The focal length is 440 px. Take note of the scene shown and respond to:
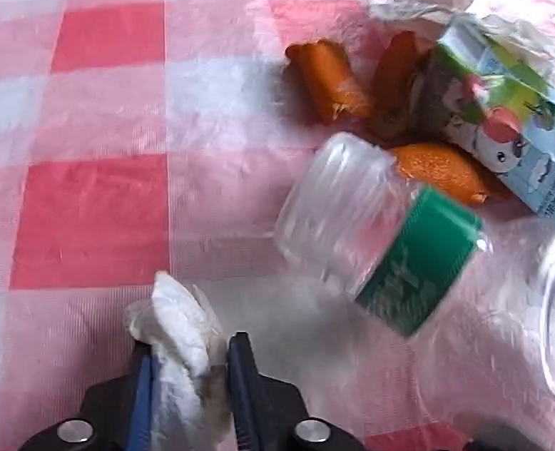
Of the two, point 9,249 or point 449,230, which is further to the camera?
point 9,249

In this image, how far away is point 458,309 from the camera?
0.094 meters

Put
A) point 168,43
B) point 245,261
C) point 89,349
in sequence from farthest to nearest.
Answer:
point 168,43, point 245,261, point 89,349

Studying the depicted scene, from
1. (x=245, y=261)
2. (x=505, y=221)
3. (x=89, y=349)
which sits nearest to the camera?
(x=89, y=349)

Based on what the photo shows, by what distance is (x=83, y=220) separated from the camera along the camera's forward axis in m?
0.141

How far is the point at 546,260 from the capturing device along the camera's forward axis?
0.089 m

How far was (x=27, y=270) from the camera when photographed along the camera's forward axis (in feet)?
0.421

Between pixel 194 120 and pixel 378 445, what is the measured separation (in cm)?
13.4

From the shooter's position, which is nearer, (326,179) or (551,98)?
(326,179)

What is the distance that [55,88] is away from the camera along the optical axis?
0.169 m

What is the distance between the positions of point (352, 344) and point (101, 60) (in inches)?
6.31

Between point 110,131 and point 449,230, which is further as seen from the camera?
point 110,131

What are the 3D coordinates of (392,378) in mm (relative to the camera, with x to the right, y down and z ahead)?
(38, 47, 129)

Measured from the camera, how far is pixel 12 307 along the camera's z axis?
0.397 ft

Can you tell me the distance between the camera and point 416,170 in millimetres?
146

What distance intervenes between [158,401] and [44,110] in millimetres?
132

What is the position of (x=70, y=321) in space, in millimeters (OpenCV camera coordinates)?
(-63, 30, 123)

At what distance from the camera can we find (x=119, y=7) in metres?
0.202

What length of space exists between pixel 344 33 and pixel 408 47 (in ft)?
0.151

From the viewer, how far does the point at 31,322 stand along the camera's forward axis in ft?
0.394

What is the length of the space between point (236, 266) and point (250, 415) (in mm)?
62

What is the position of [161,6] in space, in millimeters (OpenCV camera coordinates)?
(-56, -116, 205)

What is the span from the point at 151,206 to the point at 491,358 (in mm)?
115
